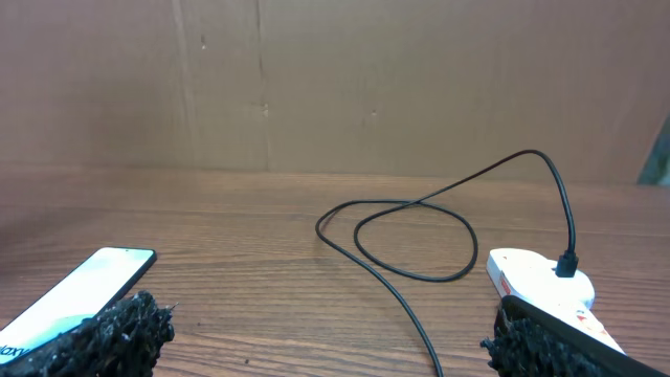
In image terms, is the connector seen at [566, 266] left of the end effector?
Nope
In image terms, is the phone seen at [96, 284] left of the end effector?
Yep
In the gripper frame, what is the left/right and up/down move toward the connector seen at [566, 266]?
Move the gripper 0.202 m to the right and 0.112 m down.
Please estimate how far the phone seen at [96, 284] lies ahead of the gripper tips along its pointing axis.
0.212 m along the approach axis.
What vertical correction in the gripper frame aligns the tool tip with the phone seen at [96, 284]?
The up/down offset of the phone seen at [96, 284] from the tool axis, in the gripper's own frame, is 0.174 m down.
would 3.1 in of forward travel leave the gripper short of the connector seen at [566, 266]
Yep
